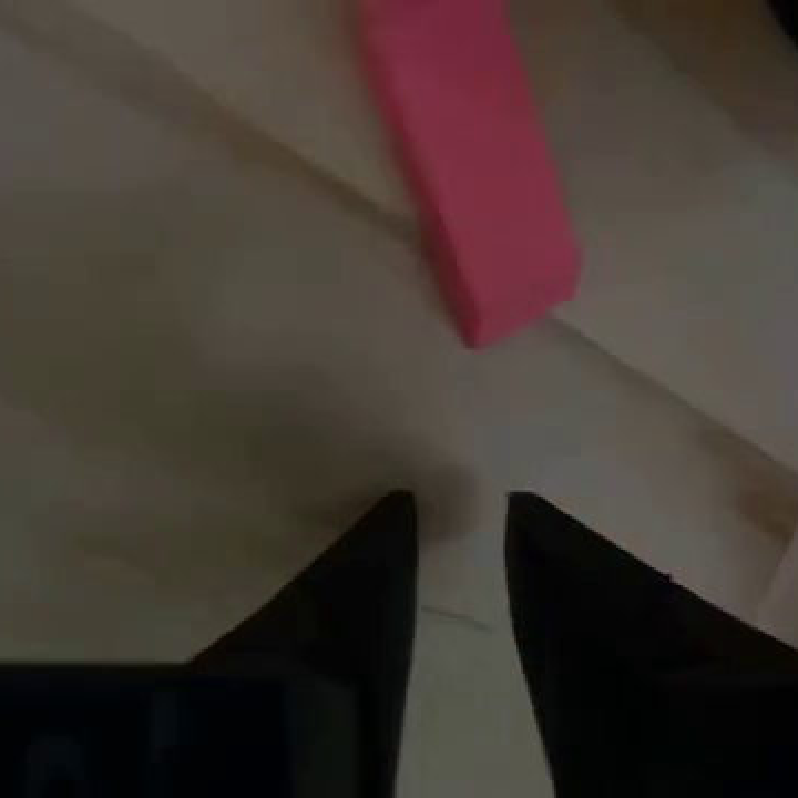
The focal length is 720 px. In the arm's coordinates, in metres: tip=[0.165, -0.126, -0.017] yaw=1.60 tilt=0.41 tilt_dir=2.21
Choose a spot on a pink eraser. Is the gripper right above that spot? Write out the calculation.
Pink eraser: pixel (440, 47)
Spot straight below the gripper: (465, 525)
Offset right in the picture ~ -0.007 m
Offset up in the picture ~ 0.068 m
Picture right, in the arm's axes = (cos(yaw), sin(yaw)) = (cos(1.60), sin(1.60)) = (-0.029, 1.000)
Picture up, in the arm's axes = (-sin(yaw), cos(yaw)) = (-1.000, -0.029)
Move = offset right * picture right + offset up * picture up = -0.007 * (-0.029, 1.000) + 0.068 * (-1.000, -0.029) = (-0.068, -0.009) m
New position = tip + move = (0.165, -0.126) + (-0.068, -0.009) = (0.097, -0.135) m
Distance to move = sqrt((-0.068)**2 + (-0.009)**2) = 0.069 m
Lined up (within 0.02 m)? 0.069 >= 0.02, so no
